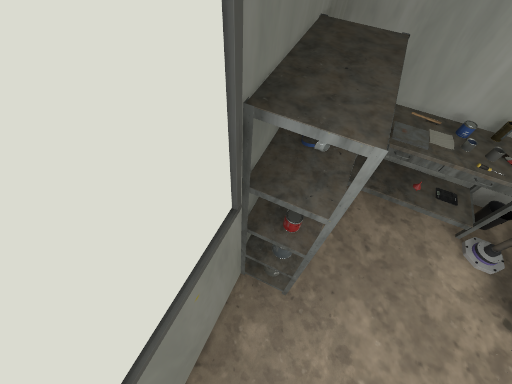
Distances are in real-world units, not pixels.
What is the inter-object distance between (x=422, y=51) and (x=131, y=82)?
251.8cm

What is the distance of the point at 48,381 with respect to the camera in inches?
16.04

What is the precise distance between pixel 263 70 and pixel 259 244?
1.312 metres

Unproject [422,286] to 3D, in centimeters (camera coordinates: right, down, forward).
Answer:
(157.2, 89.2, 223.5)

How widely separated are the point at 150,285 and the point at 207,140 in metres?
0.406

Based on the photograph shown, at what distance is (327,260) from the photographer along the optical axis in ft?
7.643

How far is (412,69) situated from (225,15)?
2.338 m

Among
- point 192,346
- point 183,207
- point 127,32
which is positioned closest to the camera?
point 127,32

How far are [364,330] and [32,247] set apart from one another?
2349 mm

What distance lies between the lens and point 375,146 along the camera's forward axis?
66.8cm

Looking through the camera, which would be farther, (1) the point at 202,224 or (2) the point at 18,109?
(1) the point at 202,224

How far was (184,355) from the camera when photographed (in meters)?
1.357

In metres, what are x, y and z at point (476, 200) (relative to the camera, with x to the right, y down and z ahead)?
(2.596, 0.100, 2.786)

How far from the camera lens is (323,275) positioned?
88.27 inches

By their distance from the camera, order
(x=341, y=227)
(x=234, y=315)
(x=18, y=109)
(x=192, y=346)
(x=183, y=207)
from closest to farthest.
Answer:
(x=18, y=109) → (x=183, y=207) → (x=192, y=346) → (x=234, y=315) → (x=341, y=227)

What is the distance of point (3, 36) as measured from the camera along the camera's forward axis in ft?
0.658

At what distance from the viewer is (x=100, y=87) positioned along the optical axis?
29.5 cm

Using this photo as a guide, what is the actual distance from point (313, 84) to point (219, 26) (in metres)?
0.463

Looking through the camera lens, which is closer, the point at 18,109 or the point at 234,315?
the point at 18,109

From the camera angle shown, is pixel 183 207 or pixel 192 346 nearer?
pixel 183 207

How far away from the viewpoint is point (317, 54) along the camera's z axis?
3.189 feet

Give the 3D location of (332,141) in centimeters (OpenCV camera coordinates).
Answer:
(23.0, -15.2, 71.1)

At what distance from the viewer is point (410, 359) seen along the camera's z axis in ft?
6.212
